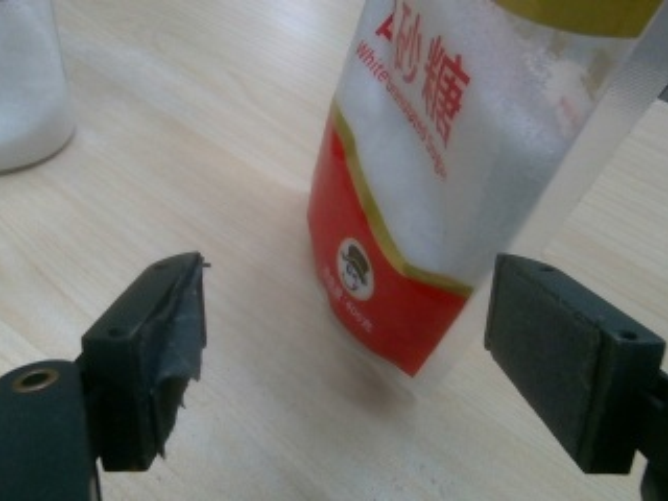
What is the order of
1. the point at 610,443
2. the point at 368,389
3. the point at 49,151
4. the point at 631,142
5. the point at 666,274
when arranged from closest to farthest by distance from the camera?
1. the point at 610,443
2. the point at 368,389
3. the point at 49,151
4. the point at 666,274
5. the point at 631,142

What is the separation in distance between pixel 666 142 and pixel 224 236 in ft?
1.31

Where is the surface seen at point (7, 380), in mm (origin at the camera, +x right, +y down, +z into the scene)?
(-46, 18, 61)

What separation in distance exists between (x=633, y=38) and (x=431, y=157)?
0.05 m

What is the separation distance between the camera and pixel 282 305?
19.0cm

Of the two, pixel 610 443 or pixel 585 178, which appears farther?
pixel 585 178

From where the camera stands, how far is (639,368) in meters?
0.07

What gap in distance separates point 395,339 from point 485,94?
3.45 inches

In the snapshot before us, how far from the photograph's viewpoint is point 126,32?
1.035 ft

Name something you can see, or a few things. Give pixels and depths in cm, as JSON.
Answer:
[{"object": "bag", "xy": [458, 157], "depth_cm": 11.8}]

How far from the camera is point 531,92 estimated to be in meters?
0.10

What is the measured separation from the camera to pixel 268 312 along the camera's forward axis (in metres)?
0.19

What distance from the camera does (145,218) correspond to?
203 millimetres

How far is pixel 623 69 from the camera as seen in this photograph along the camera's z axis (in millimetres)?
85

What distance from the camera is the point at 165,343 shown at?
75 mm

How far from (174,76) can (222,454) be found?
0.24 metres

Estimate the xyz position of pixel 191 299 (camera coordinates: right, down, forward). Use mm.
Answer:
(-28, 10, 87)

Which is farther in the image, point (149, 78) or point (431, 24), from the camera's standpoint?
point (149, 78)
